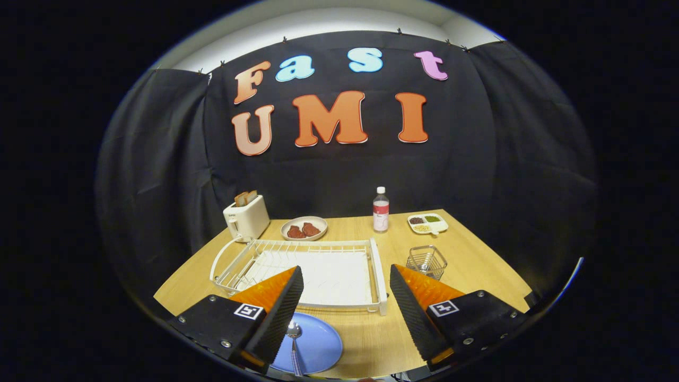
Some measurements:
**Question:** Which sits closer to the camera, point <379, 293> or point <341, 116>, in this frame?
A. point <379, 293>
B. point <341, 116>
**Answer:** A

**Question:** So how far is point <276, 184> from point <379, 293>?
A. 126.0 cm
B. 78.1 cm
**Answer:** B

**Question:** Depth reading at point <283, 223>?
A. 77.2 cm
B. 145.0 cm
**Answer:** A

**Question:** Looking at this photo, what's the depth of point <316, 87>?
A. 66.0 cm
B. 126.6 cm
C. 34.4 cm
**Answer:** A

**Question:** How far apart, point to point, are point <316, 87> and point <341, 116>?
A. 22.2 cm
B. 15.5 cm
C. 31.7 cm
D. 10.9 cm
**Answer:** A

